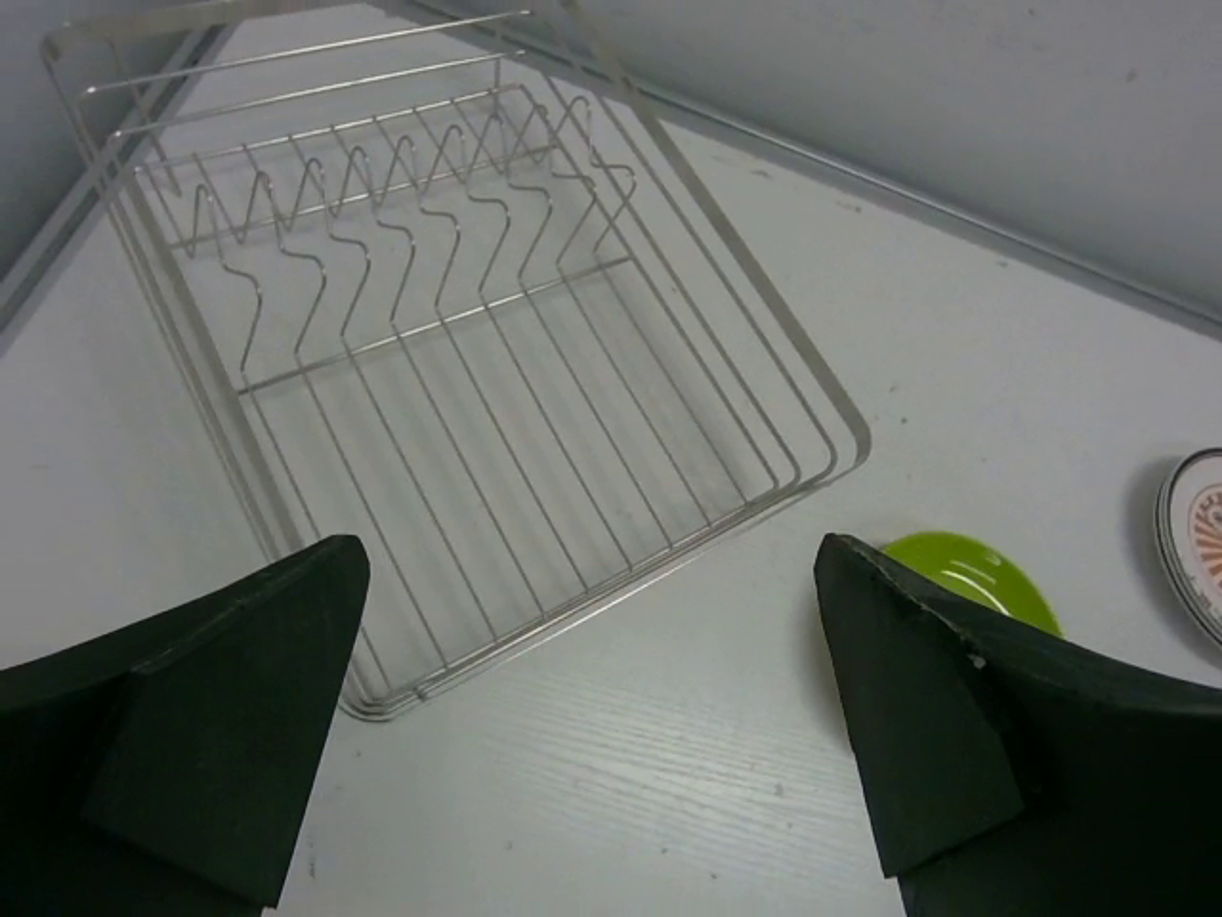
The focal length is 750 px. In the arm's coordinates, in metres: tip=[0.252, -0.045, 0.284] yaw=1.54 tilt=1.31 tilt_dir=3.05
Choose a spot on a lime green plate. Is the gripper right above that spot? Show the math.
Lime green plate: pixel (959, 570)
Going straight down, the gripper lands at: (479, 708)
Offset right in the image ≈ 0.303 m
Offset up in the image ≈ 0.092 m
Image right, in the arm's axes = (cos(yaw), sin(yaw)) = (cos(1.54), sin(1.54)) = (0.031, 1.000)
Image up, in the arm's axes = (-sin(yaw), cos(yaw)) = (-1.000, 0.031)
Move = offset right × image right + offset up × image up = 0.303 × (0.031, 1.000) + 0.092 × (-1.000, 0.031) = (-0.083, 0.306) m
New position = tip + move = (0.252, -0.045) + (-0.083, 0.306) = (0.169, 0.261) m
Distance to move = √((-0.083)² + 0.306²) = 0.317 m
Lined up (within 0.02 m)? 0.317 ≥ 0.02, so no
